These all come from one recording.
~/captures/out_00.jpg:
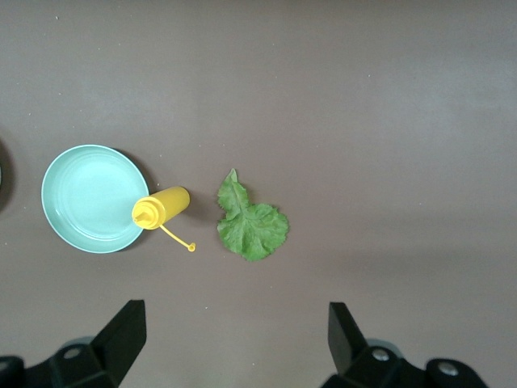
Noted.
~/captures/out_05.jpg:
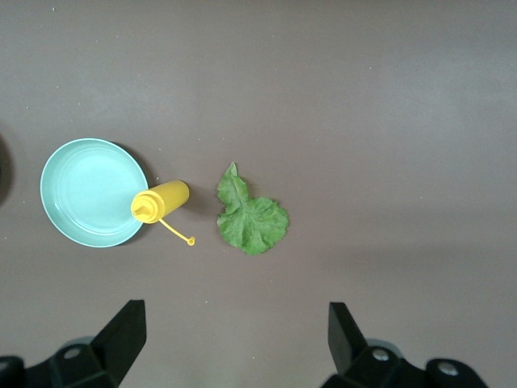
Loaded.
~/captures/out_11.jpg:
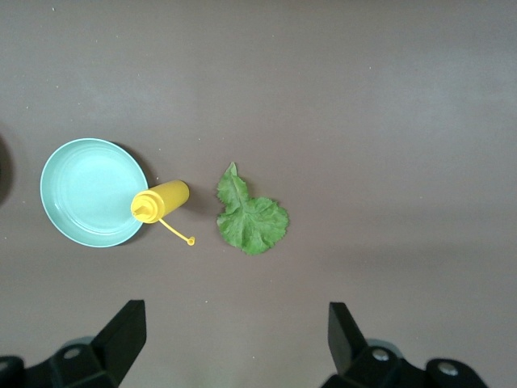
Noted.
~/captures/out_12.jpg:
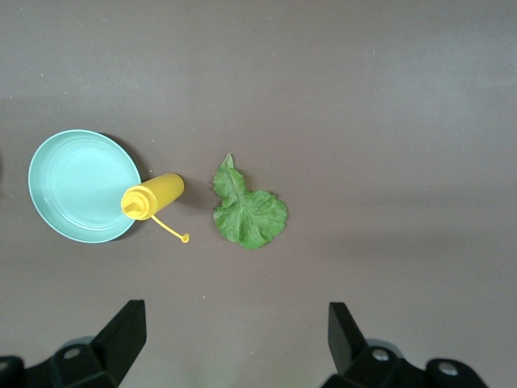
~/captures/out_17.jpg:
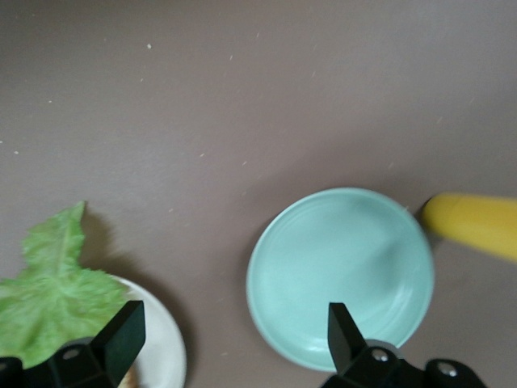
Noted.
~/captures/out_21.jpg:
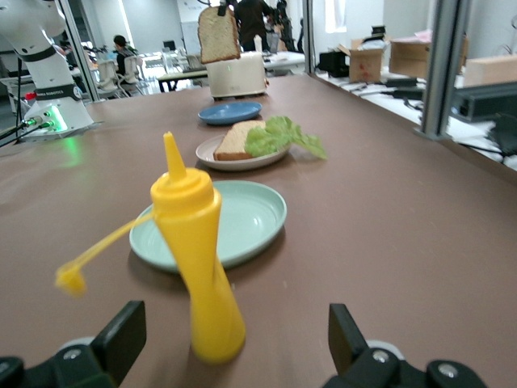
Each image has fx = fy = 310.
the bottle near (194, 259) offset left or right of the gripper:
left: 31 millimeters
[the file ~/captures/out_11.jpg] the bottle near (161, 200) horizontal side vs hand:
left
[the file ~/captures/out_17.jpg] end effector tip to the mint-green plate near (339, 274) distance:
215 millimeters
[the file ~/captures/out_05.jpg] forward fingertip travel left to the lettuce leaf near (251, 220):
407 millimeters
